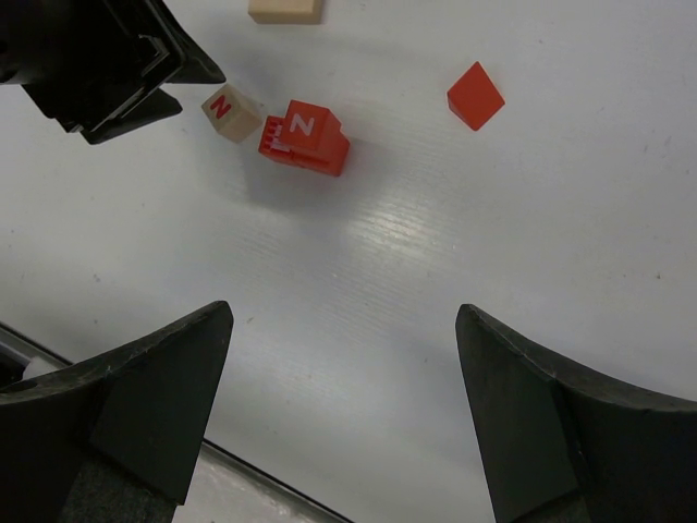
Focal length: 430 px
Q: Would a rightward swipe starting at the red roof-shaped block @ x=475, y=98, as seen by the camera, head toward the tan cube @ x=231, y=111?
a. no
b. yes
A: a
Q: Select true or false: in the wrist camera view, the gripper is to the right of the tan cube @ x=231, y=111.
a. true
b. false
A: a
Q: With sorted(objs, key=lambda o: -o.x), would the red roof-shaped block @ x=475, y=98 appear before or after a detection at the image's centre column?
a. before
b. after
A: a
